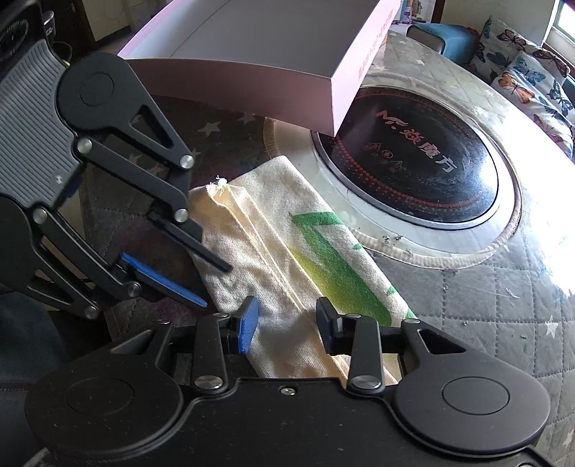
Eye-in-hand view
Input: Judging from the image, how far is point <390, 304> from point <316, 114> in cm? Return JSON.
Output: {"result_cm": 17.4}
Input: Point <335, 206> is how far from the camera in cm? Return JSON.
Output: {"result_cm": 21.7}
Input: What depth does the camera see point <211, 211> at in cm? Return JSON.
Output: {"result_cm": 19.1}
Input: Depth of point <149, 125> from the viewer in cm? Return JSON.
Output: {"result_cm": 11.3}
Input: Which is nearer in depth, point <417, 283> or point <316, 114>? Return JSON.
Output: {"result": "point <417, 283>"}
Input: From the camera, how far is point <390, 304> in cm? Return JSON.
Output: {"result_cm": 15.9}
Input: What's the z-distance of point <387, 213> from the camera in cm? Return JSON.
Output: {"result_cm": 21.6}
